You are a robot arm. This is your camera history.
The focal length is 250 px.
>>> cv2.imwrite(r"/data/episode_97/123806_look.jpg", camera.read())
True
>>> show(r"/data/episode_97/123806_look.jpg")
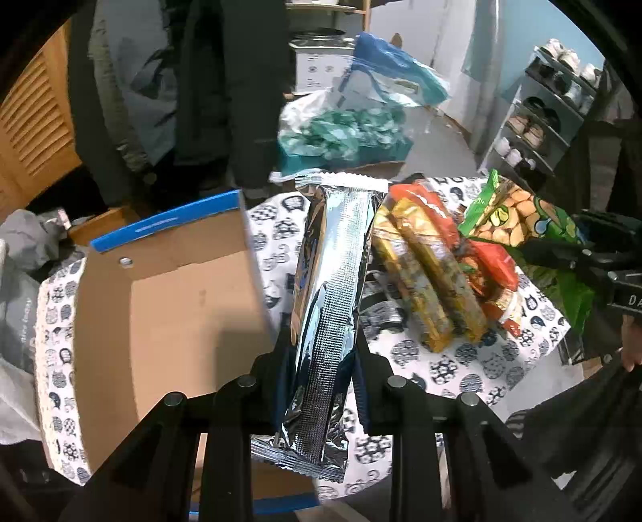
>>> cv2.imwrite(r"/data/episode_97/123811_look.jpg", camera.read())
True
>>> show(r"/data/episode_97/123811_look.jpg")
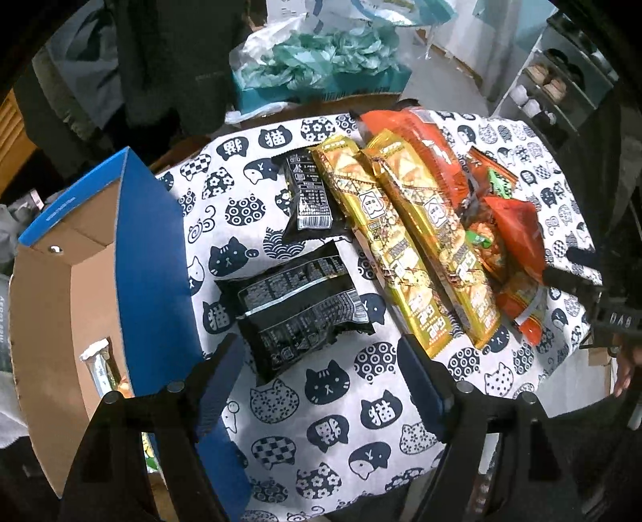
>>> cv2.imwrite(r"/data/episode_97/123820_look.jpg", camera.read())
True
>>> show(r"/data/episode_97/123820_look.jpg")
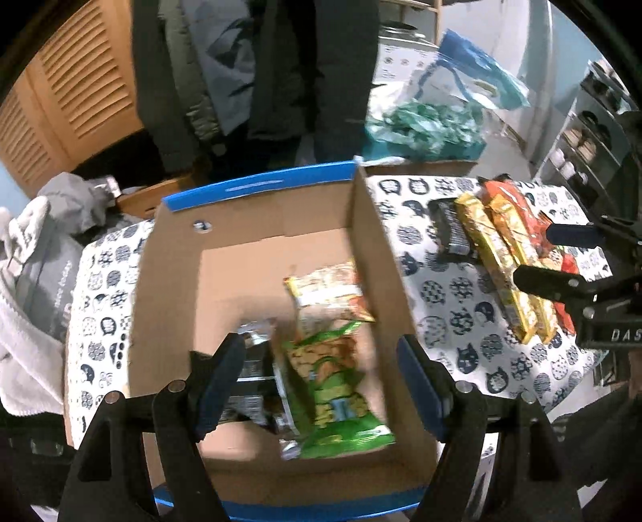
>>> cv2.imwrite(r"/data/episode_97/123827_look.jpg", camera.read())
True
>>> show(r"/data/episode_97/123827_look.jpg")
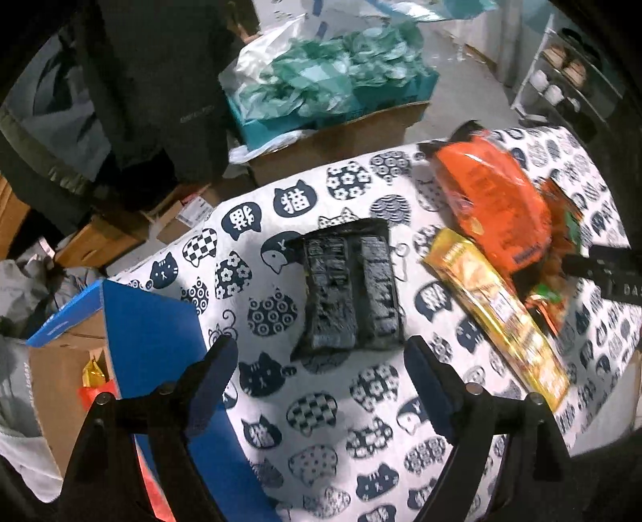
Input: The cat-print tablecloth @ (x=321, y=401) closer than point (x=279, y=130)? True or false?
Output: true
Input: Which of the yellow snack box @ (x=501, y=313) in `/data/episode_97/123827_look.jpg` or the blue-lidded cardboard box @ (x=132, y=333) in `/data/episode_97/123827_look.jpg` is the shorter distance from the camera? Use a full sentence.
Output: Of the yellow snack box @ (x=501, y=313) in `/data/episode_97/123827_look.jpg` and the blue-lidded cardboard box @ (x=132, y=333) in `/data/episode_97/123827_look.jpg`, the lower depth value goes to the blue-lidded cardboard box.
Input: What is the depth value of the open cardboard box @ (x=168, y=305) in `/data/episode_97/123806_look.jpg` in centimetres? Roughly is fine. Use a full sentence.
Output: Looking through the camera, the open cardboard box @ (x=168, y=305) in `/data/episode_97/123806_look.jpg` is about 30 centimeters away.
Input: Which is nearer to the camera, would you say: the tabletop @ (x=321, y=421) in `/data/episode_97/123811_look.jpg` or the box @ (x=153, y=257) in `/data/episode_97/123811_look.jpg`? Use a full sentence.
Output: Comparing how far the tabletop @ (x=321, y=421) in `/data/episode_97/123811_look.jpg` and the box @ (x=153, y=257) in `/data/episode_97/123811_look.jpg` are from the camera, the nearer is the box.
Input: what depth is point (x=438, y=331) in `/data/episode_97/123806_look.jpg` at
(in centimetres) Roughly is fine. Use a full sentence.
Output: Judging by eye, point (x=438, y=331) in `/data/episode_97/123806_look.jpg` is 28 centimeters from the camera.
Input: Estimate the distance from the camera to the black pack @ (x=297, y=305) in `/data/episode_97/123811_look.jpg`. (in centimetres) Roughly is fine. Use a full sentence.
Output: Relative to the camera, the black pack @ (x=297, y=305) in `/data/episode_97/123811_look.jpg` sits at a depth of 18 centimeters.
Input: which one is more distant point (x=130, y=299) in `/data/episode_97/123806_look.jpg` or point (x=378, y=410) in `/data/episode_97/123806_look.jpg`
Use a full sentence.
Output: Ranking point (x=130, y=299) in `/data/episode_97/123806_look.jpg` and point (x=378, y=410) in `/data/episode_97/123806_look.jpg` by depth, the farther comes out as point (x=130, y=299) in `/data/episode_97/123806_look.jpg`.
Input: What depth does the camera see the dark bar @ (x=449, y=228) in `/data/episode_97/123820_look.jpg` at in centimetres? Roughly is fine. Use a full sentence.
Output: Seen from the camera, the dark bar @ (x=449, y=228) in `/data/episode_97/123820_look.jpg` lies at a depth of 29 centimeters.
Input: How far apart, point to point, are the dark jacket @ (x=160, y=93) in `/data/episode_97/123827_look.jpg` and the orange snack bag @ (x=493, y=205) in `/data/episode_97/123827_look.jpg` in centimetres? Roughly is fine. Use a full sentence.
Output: The straight-line distance between the dark jacket @ (x=160, y=93) in `/data/episode_97/123827_look.jpg` and the orange snack bag @ (x=493, y=205) in `/data/episode_97/123827_look.jpg` is 35 centimeters.
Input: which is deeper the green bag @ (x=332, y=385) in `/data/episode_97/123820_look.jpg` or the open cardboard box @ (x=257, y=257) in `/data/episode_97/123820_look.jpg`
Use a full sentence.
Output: Between the green bag @ (x=332, y=385) in `/data/episode_97/123820_look.jpg` and the open cardboard box @ (x=257, y=257) in `/data/episode_97/123820_look.jpg`, the more distant from the lens is the open cardboard box.
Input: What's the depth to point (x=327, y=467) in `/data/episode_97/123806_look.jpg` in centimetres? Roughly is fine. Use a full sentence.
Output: The depth at point (x=327, y=467) in `/data/episode_97/123806_look.jpg` is 8 centimeters.
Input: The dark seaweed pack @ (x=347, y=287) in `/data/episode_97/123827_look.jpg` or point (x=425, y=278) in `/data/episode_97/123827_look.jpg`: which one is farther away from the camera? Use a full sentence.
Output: Between the dark seaweed pack @ (x=347, y=287) in `/data/episode_97/123827_look.jpg` and point (x=425, y=278) in `/data/episode_97/123827_look.jpg`, the object deeper in the scene is point (x=425, y=278) in `/data/episode_97/123827_look.jpg`.
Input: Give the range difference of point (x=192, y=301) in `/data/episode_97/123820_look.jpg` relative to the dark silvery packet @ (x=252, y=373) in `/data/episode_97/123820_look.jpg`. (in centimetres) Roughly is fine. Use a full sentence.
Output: Point (x=192, y=301) in `/data/episode_97/123820_look.jpg` sits deeper in the scene than the dark silvery packet @ (x=252, y=373) in `/data/episode_97/123820_look.jpg`, by 7 centimeters.
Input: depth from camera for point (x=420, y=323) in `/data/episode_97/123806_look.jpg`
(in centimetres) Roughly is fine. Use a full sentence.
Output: The distance from the camera to point (x=420, y=323) in `/data/episode_97/123806_look.jpg` is 29 centimeters.
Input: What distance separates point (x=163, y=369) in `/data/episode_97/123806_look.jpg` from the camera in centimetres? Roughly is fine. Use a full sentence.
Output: The distance between the lens and point (x=163, y=369) in `/data/episode_97/123806_look.jpg` is 25 centimeters.
